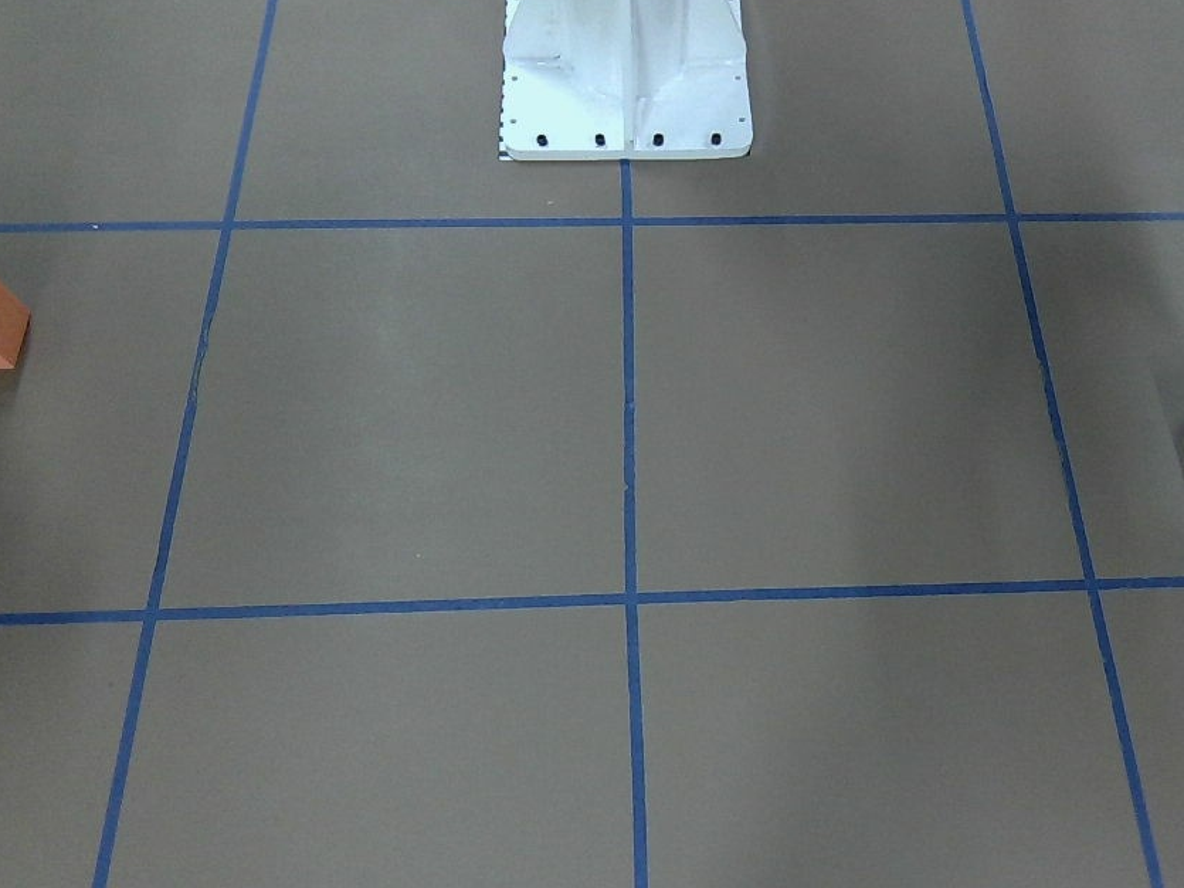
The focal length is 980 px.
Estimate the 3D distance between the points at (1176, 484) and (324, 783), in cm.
77.8
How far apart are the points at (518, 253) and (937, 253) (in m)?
0.426
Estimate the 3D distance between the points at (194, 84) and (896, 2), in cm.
78.3
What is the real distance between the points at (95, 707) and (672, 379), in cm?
55.0
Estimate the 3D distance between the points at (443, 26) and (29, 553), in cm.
68.8
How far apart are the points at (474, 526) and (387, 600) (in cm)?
9.4
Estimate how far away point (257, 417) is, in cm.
88.6
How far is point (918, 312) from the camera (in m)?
0.969
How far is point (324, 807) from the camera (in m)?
0.753
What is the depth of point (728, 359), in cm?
93.3
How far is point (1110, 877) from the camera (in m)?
0.752
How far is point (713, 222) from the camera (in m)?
1.004
